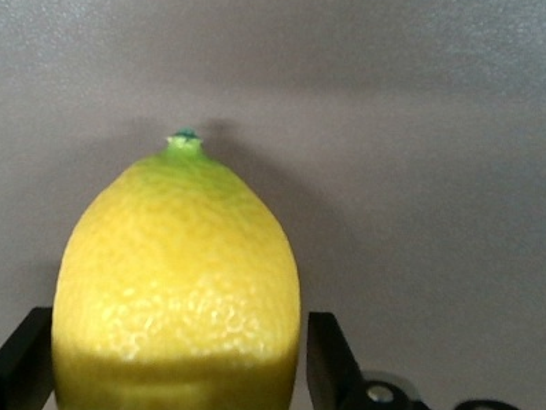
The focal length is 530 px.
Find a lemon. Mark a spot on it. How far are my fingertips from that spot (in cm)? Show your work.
Where the fingertips would meet: pixel (182, 346), depth ≈ 16.4 cm
Lemon: pixel (176, 307), depth ≈ 11.1 cm
Forward = object depth − fingertip depth = 11.1 − 16.4 = -5.3 cm
Right of the fingertips ≈ 0.2 cm
Down from the fingertips ≈ -2.8 cm
Straight-line distance = √(forward² + right² + down²) = √((-5.3)² + 0.2² + (-2.8)²) = 6.0 cm
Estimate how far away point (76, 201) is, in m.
0.162
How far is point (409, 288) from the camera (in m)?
0.165
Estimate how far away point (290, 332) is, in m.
0.125
